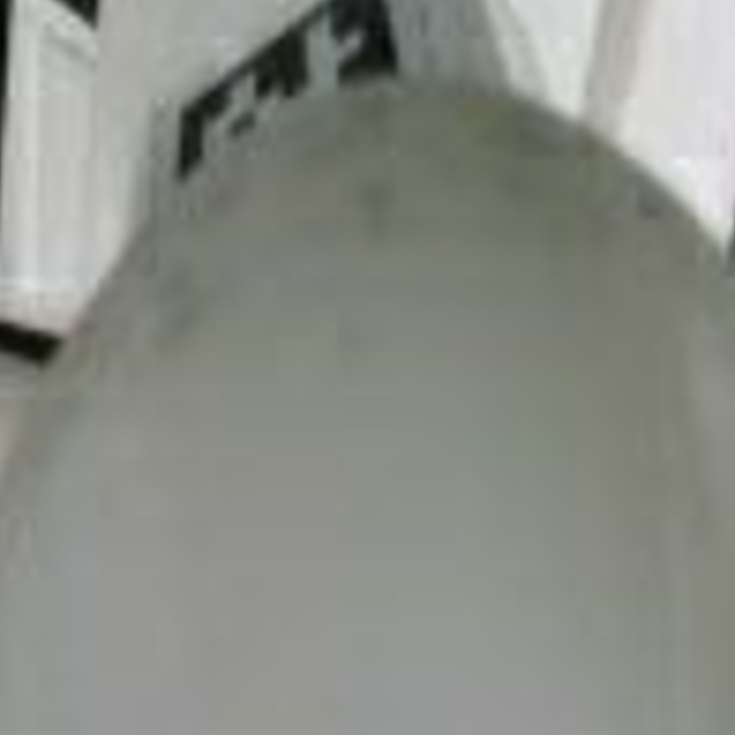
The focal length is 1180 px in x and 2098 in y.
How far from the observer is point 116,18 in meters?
0.13

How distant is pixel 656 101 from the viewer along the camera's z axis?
0.564 ft

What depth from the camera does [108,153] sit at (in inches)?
5.13

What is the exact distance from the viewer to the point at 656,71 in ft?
0.56

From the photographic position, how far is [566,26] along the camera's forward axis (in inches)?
5.24
